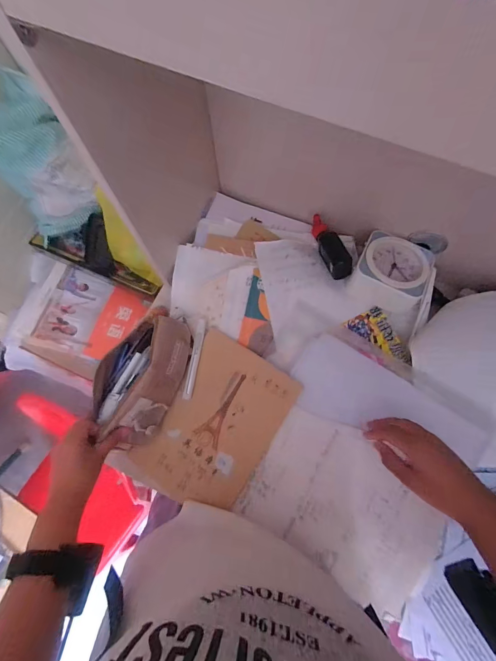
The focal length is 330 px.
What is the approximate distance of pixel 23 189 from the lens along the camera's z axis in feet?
1.975

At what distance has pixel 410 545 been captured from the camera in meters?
0.419

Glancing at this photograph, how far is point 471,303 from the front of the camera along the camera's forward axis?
0.517 m

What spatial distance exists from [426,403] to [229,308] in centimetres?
33.3

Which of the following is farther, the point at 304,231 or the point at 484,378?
the point at 304,231

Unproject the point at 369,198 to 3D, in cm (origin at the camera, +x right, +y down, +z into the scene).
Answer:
(22.5, -24.6, 61.0)

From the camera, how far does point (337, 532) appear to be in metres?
0.447

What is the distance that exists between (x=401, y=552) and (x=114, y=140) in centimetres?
70.1

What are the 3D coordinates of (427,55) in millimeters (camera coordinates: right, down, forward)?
(282, -434, 517)

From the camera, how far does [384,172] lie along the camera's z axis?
0.585 meters

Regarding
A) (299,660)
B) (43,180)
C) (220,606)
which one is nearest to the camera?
(299,660)

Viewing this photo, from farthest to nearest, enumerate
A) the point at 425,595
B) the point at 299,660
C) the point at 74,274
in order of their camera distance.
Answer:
the point at 74,274, the point at 425,595, the point at 299,660

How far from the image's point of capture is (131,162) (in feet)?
1.778

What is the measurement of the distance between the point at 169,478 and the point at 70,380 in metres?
0.418

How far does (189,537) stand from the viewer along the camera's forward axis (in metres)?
0.412

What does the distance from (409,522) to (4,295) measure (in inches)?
35.75

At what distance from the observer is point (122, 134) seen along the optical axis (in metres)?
0.500

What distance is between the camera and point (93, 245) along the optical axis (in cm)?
68.8

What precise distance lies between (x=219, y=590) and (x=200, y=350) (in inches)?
13.55

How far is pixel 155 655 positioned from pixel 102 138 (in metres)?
0.575

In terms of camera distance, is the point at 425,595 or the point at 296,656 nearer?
the point at 296,656

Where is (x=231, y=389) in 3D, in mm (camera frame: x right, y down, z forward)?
(-26, 95, 525)
